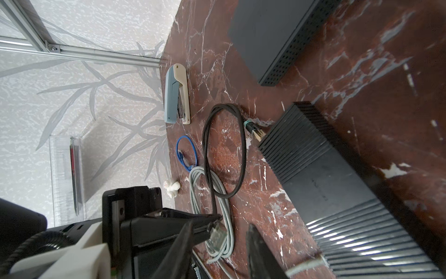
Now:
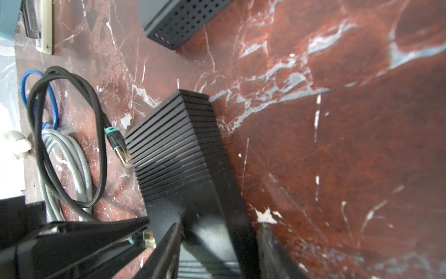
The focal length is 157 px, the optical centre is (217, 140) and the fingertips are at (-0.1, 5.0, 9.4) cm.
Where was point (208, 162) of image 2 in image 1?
[327, 137]
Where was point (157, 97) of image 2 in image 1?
[268, 119]
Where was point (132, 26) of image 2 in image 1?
[242, 85]
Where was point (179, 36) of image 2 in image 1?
[278, 76]
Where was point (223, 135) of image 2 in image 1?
[329, 122]
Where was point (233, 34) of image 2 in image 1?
[317, 59]
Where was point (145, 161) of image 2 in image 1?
[278, 155]
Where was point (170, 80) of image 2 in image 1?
[276, 104]
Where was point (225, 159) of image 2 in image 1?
[338, 137]
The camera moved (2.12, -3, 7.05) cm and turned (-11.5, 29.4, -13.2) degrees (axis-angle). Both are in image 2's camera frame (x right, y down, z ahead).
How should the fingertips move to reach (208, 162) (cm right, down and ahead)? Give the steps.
Match in image 1: (327, 137)
Lens distortion: small
Corrected for the turn = (327, 137) rotated by (11.5, -29.4, 13.2) degrees = (235, 121)
Shift in y = 121 - 162 = -41 px
Pixels from centre = 121 - 140 = -19 px
Depth = (focal length * move down - pixels from centre * move ahead) / shift = (157 * (-3) - (-19) * 7.05) / (-41) = (-471 - (-133.95)) / (-41) = -337.05 / (-41) = 8.2 cm
Right of the camera = (x - centre x) * depth / focal length = (208 - 217) * 8.2 / 157 = -0.5 cm
Down from the camera = (y - centre y) * depth / focal length = (162 - 140) * 8.2 / 157 = 1.1 cm
From the fingertips = (right, down, depth) - fingertips = (-0.5, 1.1, 8.2) - (-0.1, 5.0, 9.4) = (-0.4, -3.9, -1.2) cm
Is that point where the fingertips would close? no
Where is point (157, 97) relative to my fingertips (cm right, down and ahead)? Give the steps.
Match in image 1: (268, 119)
Lens distortion: small
Corrected for the turn = (268, 119) rotated by (11.5, -29.4, 13.2) degrees = (193, 90)
Shift in x = 193 - 157 = 36 px
Pixels from centre = 193 - 217 = -24 px
Depth = (focal length * move right - pixels from centre * move ahead) / shift = (157 * 2.12 - (-24) * 7.05) / 36 = (332.84 - (-169.2)) / 36 = 502.04 / 36 = 13.9 cm
Right of the camera ≈ -5.3 cm
Down from the camera ≈ -3.6 cm
From the fingertips = (right, down, depth) - fingertips = (-5.3, -3.6, 13.9) - (-0.1, 5.0, 9.4) = (-5.2, -8.6, 4.5) cm
Is that point where the fingertips would close? no
